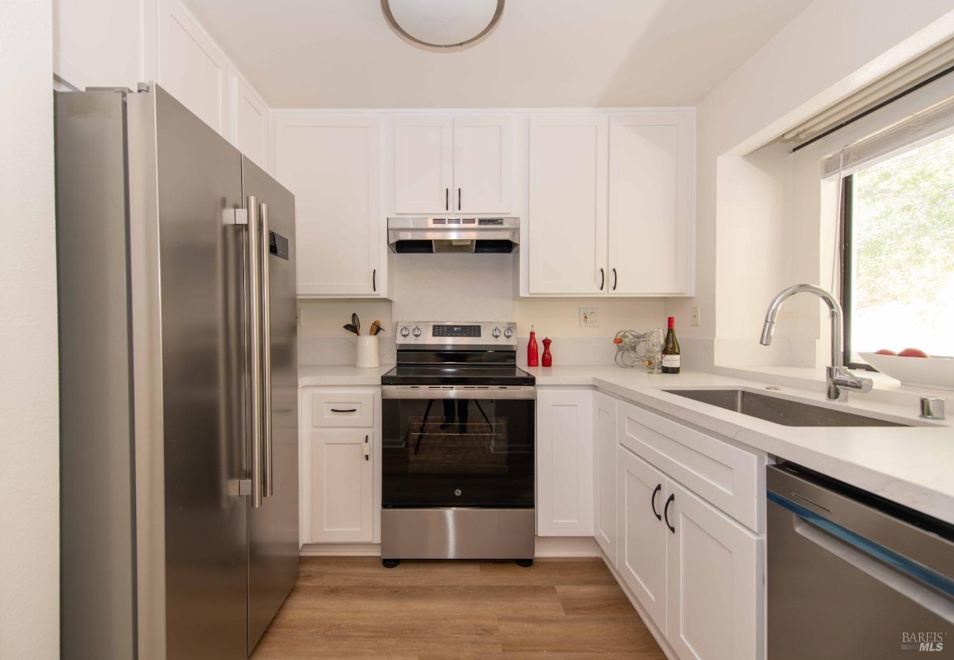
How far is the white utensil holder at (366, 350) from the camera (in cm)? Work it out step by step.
Endpoints: (367, 335), (367, 368)
Physical span ≈ 18.6 cm
Apparent span = 368 - 335 = 33 px
Focal length ≈ 430 px
Distance = focal length × physical span / apparent span = 430 × 18.6 / 33 = 242.4 cm
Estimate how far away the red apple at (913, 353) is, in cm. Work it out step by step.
Endpoints: (896, 354), (928, 355)
Physical span ≈ 10.1 cm
Apparent span = √((928 - 896)² + (355 - 354)²) = 32 px
Distance = focal length × physical span / apparent span = 430 × 10.1 / 32 = 135.7 cm
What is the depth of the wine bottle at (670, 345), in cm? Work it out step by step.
Endpoints: (671, 316), (670, 373)
Physical span ≈ 29.4 cm
Apparent span = √((671 - 670)² + (373 - 316)²) = 57 px
Distance = focal length × physical span / apparent span = 430 × 29.4 / 57 = 221.8 cm
